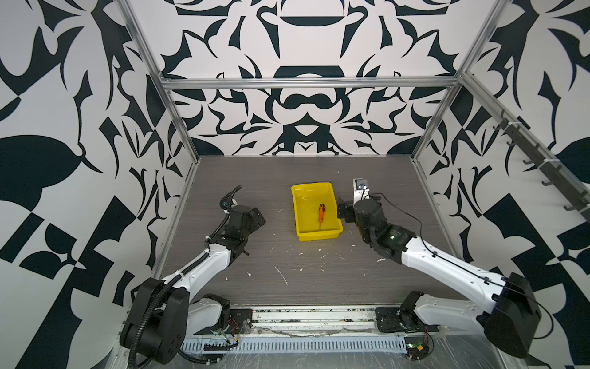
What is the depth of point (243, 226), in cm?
69.6
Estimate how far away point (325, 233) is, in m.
0.88
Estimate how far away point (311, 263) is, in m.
0.88
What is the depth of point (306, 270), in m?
0.86
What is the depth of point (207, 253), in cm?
55.5
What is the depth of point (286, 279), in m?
0.84
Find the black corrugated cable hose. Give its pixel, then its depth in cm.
(205, 250), 57.9 cm
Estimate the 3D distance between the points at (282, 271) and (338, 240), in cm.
25.1
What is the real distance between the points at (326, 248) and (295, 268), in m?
0.15
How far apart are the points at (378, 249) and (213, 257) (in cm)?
40.6
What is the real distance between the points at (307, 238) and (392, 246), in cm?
41.1
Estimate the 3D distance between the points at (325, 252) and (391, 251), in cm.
37.9
